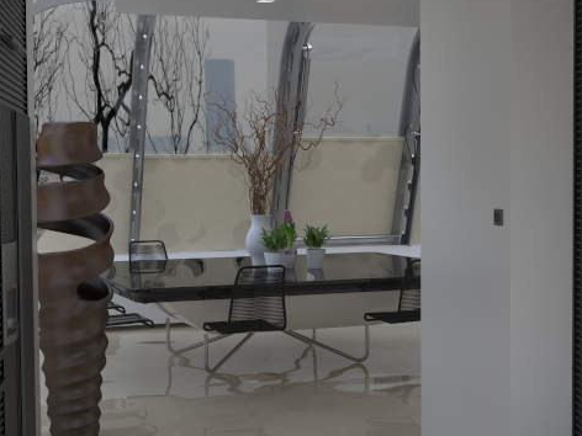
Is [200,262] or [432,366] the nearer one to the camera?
[432,366]

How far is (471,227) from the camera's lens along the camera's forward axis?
5111mm

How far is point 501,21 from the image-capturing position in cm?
465

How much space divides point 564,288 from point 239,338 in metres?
5.87

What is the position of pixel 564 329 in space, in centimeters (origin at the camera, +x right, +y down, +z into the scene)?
(115, 47, 462)

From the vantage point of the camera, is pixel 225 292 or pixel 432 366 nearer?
pixel 432 366

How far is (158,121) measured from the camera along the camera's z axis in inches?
431

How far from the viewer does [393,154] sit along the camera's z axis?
39.2 feet

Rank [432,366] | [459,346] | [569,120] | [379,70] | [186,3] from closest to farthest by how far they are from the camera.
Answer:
1. [569,120]
2. [459,346]
3. [432,366]
4. [186,3]
5. [379,70]

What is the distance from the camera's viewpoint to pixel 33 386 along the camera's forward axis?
5226mm

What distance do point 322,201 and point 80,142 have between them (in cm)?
590

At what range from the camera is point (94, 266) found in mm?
6141

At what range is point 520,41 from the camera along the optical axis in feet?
14.9

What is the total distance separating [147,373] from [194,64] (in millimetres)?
3717

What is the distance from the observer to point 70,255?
19.9ft

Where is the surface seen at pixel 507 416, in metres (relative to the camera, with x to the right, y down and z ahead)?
(0.92, 0.84, 4.63)

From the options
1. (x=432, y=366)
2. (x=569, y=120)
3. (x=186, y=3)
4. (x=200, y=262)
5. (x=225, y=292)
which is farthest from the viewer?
(x=200, y=262)

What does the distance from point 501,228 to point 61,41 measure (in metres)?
6.65

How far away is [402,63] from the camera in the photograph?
11.7m

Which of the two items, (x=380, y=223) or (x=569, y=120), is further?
(x=380, y=223)

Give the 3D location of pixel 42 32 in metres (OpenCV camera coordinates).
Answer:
(-2.32, -1.73, 10.22)

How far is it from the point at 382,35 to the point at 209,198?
249 centimetres

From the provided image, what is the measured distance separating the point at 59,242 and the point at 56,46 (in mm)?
1955
